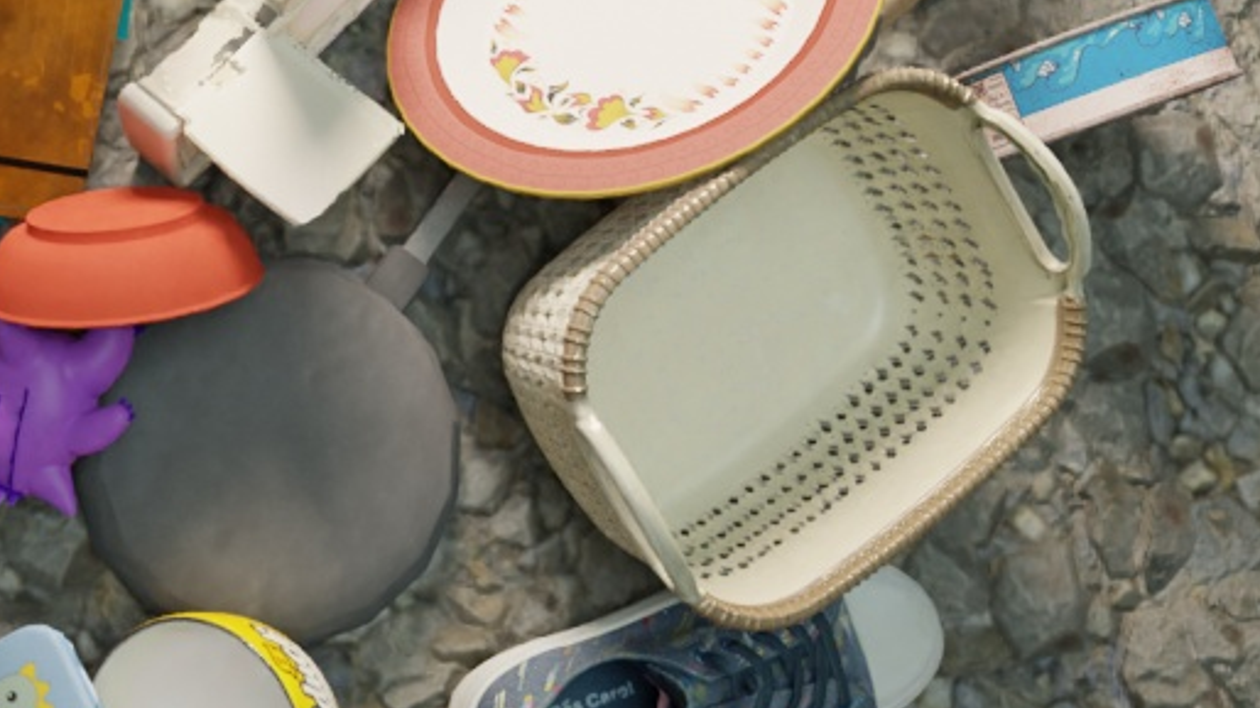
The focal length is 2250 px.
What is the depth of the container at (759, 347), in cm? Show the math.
Endpoints: (584, 514), (1049, 147)
True size ≈ 26.1 cm
Apparent size = sqrt((1049 - 584)^2 + (514 - 147)^2) = 592 px
Distance = focal length * true size / apparent size = 2250 * 26.1 / 592 = 99.2 cm
